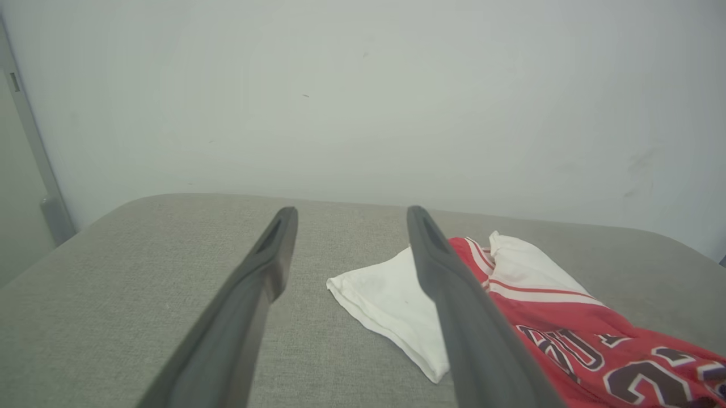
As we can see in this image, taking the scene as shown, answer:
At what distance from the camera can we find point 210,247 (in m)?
0.349

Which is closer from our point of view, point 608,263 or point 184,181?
point 608,263

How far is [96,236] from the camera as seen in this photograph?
36.0 centimetres

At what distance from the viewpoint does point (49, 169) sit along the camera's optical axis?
0.628 m

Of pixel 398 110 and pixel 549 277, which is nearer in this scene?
pixel 549 277

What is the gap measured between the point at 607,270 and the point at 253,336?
515 mm

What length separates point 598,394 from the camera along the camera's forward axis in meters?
0.198

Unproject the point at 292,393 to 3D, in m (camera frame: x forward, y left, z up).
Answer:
(0.211, 0.052, -0.153)

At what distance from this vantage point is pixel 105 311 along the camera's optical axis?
25.5 cm

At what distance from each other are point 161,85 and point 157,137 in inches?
4.62

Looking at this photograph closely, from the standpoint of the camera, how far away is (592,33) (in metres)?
0.547

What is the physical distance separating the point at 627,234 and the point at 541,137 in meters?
0.263

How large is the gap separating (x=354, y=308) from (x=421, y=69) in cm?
48.6

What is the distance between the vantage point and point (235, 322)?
0.061 meters

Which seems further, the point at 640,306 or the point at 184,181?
the point at 184,181

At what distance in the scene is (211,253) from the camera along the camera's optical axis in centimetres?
33.9

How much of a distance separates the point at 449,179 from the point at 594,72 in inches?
15.06

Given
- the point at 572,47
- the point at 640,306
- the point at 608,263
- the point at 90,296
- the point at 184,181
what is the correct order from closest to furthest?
the point at 90,296, the point at 640,306, the point at 608,263, the point at 572,47, the point at 184,181

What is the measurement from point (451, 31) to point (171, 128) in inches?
24.36

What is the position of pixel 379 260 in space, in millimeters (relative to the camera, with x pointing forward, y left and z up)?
(357, -24, -84)

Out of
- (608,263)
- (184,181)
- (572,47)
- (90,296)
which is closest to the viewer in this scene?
(90,296)

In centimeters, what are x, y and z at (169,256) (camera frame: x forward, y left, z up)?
(32.9, 23.0, -7.4)

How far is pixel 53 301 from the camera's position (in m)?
0.260
